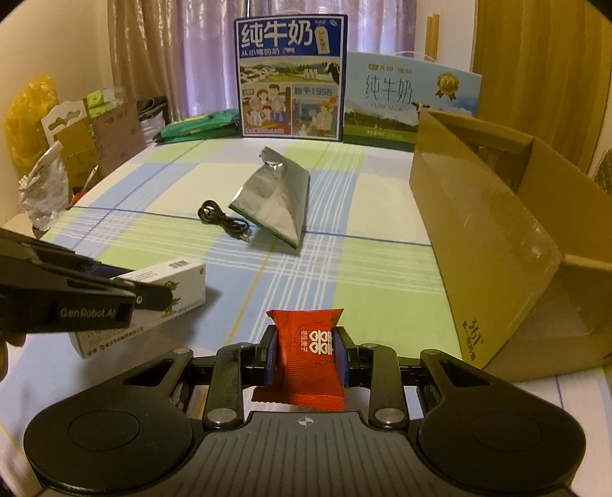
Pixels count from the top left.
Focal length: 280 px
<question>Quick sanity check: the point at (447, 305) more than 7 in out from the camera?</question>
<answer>Yes.</answer>
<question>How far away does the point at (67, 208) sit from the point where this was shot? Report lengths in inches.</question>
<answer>Depth: 32.7 in.</answer>
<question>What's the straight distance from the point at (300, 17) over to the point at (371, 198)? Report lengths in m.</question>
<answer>Approximately 0.389 m.</answer>
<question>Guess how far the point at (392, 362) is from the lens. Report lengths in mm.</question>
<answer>I'd say 83 mm.</answer>
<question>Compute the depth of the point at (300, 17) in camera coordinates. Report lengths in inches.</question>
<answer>Estimated at 15.5 in.</answer>
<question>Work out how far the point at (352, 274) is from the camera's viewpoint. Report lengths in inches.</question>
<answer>It's about 11.0 in away.</answer>
